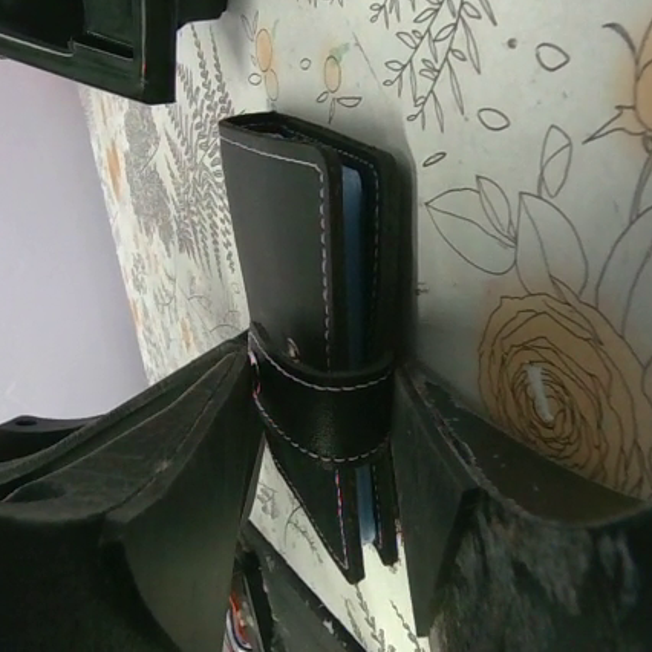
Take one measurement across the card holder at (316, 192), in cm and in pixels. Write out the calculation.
Physical size ≈ 10.2 cm
Opposite edges: (305, 123), (362, 540)
Size in pixels = sqrt((362 - 305)^2 + (540 - 123)^2) = 421 px
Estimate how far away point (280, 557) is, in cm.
31.1
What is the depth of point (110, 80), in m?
0.186
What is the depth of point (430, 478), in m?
0.096
